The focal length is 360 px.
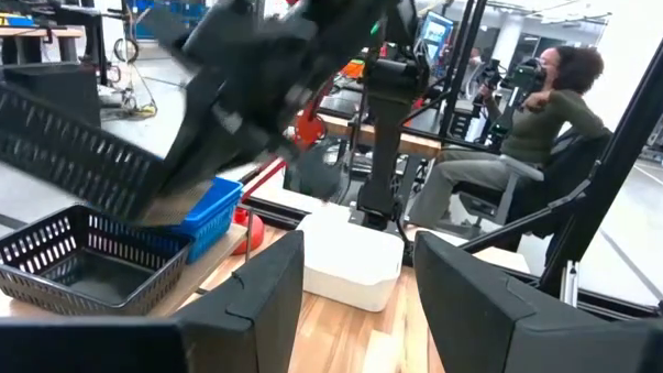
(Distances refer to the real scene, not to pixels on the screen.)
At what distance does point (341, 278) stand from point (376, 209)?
18.9 cm

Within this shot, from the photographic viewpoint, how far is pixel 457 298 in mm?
76

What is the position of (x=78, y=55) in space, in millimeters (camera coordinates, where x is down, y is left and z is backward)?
(-1309, 2529, -3527)

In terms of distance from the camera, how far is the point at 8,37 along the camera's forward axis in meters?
2.994

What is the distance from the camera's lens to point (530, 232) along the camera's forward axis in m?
0.716

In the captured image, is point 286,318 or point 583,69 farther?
point 583,69

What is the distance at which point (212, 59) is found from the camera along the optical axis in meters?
0.237

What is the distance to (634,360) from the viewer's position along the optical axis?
38mm

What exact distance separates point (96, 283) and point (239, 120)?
0.271m

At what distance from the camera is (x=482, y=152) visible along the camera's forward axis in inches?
72.65

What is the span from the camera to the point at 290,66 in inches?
9.77

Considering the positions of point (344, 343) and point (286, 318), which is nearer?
point (286, 318)

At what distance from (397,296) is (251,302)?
63.3cm

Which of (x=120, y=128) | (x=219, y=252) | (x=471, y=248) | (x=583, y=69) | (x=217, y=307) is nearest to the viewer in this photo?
(x=217, y=307)

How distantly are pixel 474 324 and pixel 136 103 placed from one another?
4.518 m

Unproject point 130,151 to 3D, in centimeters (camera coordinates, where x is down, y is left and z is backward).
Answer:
(-2.3, 13.3, -23.5)

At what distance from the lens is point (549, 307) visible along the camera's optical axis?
6.1cm
